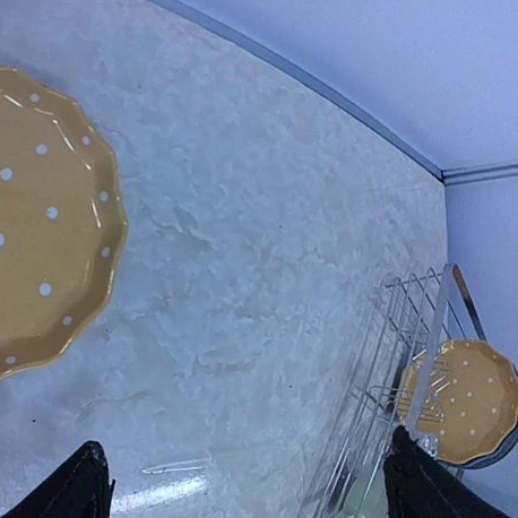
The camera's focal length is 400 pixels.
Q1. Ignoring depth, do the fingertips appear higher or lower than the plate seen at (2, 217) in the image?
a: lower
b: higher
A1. a: lower

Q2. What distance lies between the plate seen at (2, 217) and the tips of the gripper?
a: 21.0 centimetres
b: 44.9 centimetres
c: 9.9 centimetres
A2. a: 21.0 centimetres

